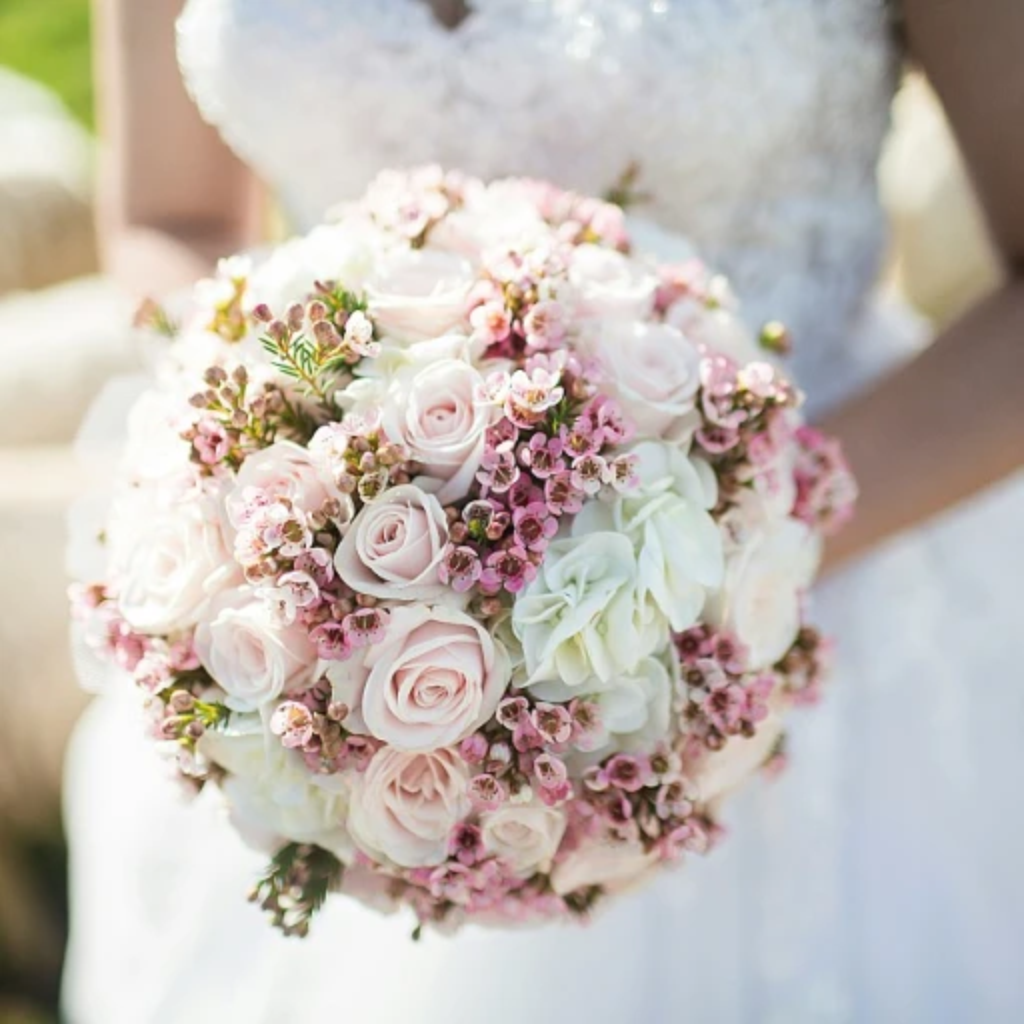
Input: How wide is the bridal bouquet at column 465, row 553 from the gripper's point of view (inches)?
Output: Something like 9.4in.
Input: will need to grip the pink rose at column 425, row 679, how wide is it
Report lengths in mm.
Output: Approximately 51mm.
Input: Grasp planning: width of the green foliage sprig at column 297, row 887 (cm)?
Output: Maybe 3.0cm.
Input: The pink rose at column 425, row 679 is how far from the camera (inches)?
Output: 21.7in or so.
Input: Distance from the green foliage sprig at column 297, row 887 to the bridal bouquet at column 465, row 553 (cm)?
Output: About 14.1cm, straight-line.
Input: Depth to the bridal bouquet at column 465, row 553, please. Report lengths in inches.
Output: 21.5in.
